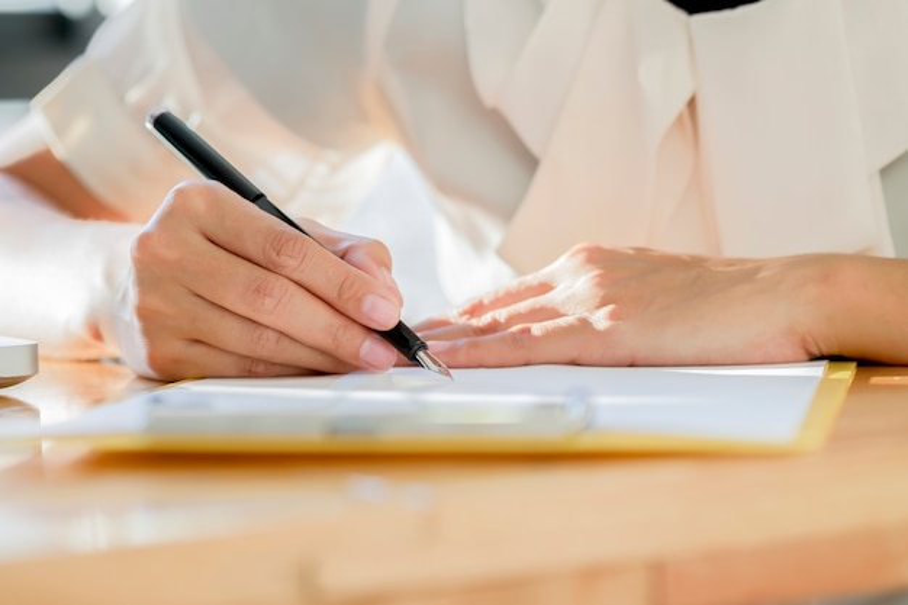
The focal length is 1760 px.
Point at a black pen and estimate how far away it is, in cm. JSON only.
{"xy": [258, 199], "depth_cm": 66.1}
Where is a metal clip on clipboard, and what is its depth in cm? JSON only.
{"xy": [369, 415], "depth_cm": 46.3}
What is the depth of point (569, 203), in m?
0.87
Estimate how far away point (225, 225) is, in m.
0.63
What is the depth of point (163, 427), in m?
0.47
